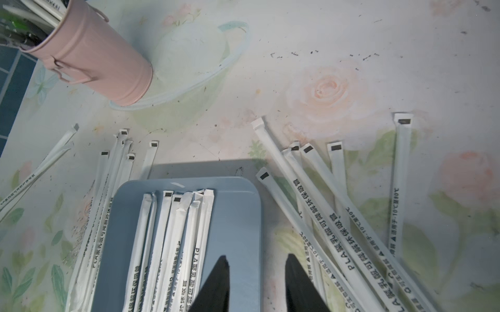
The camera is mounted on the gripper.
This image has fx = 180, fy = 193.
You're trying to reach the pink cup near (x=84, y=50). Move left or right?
Left.

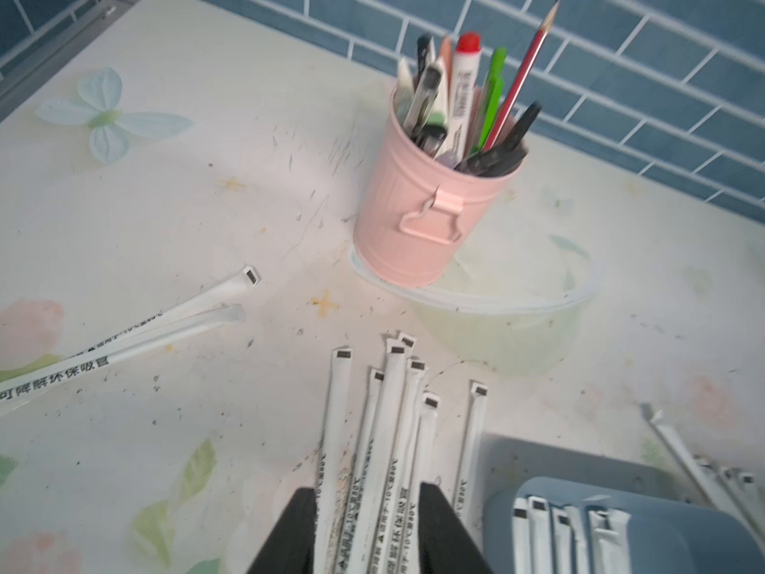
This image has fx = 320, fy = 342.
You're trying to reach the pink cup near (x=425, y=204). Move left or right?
Right.

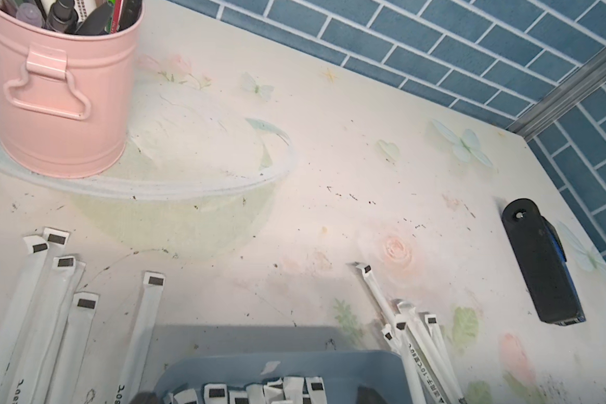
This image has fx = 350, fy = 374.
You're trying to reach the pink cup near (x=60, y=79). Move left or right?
Left.

